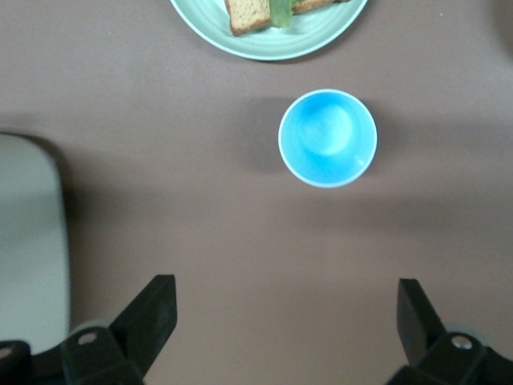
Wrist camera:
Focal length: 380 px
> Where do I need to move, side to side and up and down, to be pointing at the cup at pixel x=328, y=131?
right 2.8 centimetres, up 6.7 centimetres
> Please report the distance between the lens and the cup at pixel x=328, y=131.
37.4 centimetres
